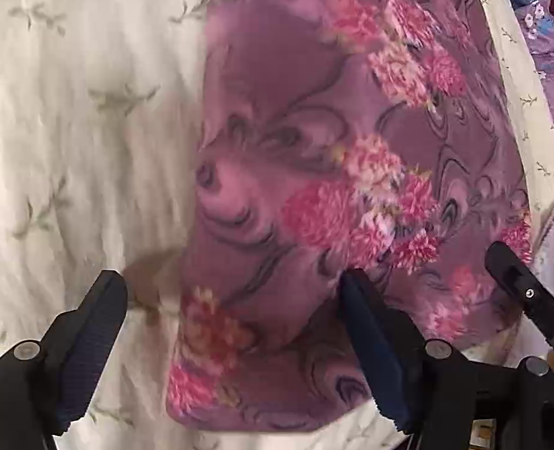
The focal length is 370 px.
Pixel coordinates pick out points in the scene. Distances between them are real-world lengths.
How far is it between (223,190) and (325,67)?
53 millimetres

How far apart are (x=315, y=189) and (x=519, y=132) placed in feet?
1.04

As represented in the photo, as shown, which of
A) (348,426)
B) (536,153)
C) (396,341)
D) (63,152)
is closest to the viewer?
(396,341)

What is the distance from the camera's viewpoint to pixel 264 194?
0.353 feet

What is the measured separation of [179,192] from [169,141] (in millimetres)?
19

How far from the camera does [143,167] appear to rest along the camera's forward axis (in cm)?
12.2

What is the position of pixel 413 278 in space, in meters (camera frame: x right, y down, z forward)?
(0.056, 0.023, 0.144)

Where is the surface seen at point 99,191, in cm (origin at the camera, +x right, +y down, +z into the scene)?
(-5.9, -1.0, 11.3)

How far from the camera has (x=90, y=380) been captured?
0.08m

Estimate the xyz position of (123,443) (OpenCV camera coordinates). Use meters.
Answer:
(-0.056, 0.087, 0.117)

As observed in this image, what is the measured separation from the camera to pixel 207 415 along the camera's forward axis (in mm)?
107

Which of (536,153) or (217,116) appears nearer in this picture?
(217,116)

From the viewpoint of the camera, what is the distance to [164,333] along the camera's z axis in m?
0.12

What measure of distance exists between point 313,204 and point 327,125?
26 millimetres

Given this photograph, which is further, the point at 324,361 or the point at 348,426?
the point at 348,426

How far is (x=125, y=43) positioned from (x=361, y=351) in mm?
137

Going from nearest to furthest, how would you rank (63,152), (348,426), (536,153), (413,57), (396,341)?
(396,341), (63,152), (413,57), (348,426), (536,153)

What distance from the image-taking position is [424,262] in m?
0.15

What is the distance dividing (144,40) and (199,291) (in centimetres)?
9.9

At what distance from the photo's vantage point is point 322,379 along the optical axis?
119 millimetres

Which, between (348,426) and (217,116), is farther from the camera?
(348,426)

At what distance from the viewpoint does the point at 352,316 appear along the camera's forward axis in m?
0.11

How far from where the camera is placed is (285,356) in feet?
0.38
